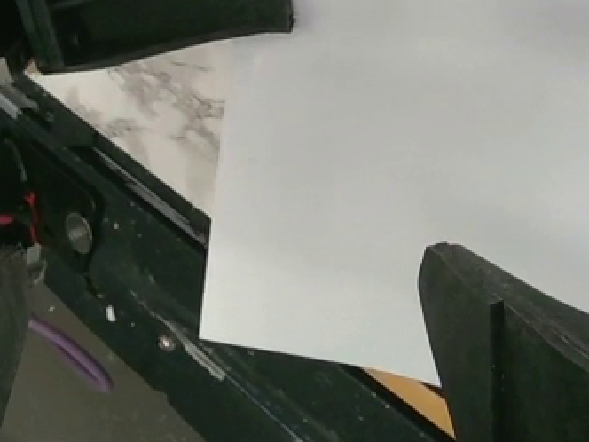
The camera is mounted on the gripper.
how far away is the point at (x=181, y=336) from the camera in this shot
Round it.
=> The point at (x=181, y=336) lies at roughly 18 inches from the camera.
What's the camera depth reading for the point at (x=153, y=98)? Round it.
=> From the look of it, the point at (x=153, y=98) is 16 inches from the camera.
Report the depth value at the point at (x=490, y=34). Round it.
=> The depth of the point at (x=490, y=34) is 10 inches.
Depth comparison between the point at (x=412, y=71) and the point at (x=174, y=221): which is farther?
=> Of the point at (x=412, y=71) and the point at (x=174, y=221), the one with the larger depth is the point at (x=174, y=221).
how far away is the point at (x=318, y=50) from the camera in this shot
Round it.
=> The distance between the lens and the point at (x=318, y=50) is 10 inches.
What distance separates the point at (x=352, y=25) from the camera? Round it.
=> The distance between the lens and the point at (x=352, y=25) is 10 inches.
